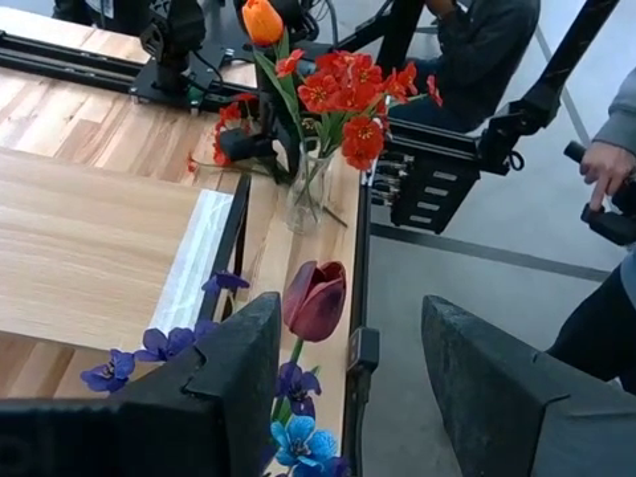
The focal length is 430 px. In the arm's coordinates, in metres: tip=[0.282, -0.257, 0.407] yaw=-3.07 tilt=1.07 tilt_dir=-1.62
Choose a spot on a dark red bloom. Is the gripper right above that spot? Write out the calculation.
Dark red bloom: at (313, 297)
Where the gripper would land: (282, 448)
Error right in the picture ≈ 0.009 m
Error up in the picture ≈ 0.070 m
Picture right, in the arm's axes = (cos(yaw), sin(yaw)) = (cos(-3.07), sin(-3.07)) = (-0.997, -0.072)
Picture up, in the arm's axes = (-sin(yaw), cos(yaw)) = (0.072, -0.997)
Move = error right × picture right + error up × picture up = 0.009 × (-0.997, -0.072) + 0.070 × (0.072, -0.997) = (-0.004, -0.070) m
Target = tip + move = (0.282, -0.257) + (-0.004, -0.070) = (0.278, -0.327) m
Length of the move = √((-0.004)² + (-0.070)²) = 0.070 m
Lined up (within 0.02 m)? 0.070 ≥ 0.02, so no
